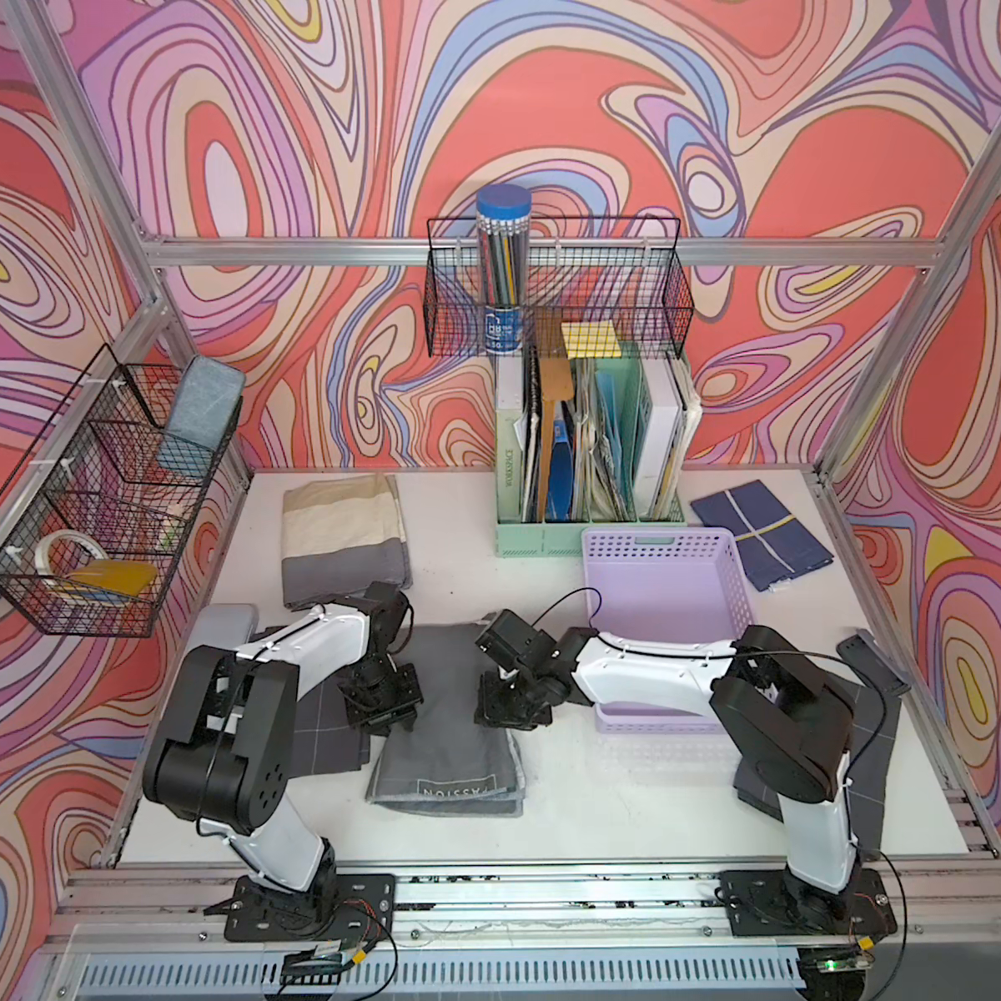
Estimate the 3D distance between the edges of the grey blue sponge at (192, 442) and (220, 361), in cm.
11.5
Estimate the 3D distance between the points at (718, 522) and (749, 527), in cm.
5.5
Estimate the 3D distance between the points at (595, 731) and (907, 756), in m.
0.438
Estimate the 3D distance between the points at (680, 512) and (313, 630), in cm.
68.1
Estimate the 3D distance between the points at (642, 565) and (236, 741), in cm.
74.5
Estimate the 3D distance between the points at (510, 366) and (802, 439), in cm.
64.2
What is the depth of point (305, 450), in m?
1.224
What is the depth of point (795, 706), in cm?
53.0
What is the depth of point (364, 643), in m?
0.677
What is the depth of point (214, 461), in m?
0.795
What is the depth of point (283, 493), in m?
1.185
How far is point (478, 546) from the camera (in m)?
1.109
